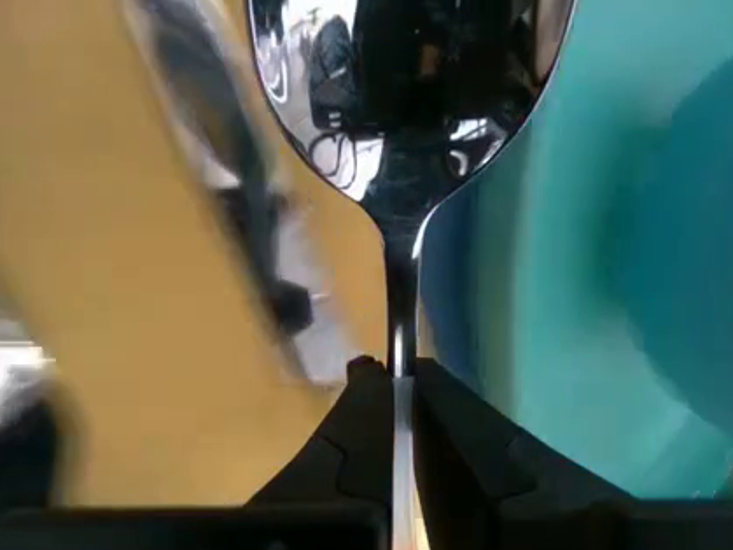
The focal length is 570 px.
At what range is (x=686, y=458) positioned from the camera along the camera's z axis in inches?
9.54

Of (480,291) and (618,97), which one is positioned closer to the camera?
(480,291)

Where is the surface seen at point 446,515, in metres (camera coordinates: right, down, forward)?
(0.011, 0.032, 0.076)

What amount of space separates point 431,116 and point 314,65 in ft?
0.06

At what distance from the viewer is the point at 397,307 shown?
99 millimetres

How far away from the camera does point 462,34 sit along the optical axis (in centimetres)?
8.5

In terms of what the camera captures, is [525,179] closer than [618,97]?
Yes

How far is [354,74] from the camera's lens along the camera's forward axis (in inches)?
3.32

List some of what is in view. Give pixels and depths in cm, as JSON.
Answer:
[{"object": "orange-handled spoon", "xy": [390, 63], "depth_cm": 8.4}]

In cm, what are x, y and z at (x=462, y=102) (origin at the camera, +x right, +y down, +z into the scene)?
(1.5, -2.6, 8.8)

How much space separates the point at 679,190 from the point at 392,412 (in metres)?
0.13

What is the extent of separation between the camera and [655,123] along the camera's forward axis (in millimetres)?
193

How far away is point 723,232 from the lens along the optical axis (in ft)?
0.49

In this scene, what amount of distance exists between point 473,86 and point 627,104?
0.12m

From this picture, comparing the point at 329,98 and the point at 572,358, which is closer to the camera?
the point at 329,98

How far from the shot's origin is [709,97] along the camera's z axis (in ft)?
0.56

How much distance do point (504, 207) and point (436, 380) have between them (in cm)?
6.3

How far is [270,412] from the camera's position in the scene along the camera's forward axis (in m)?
0.11
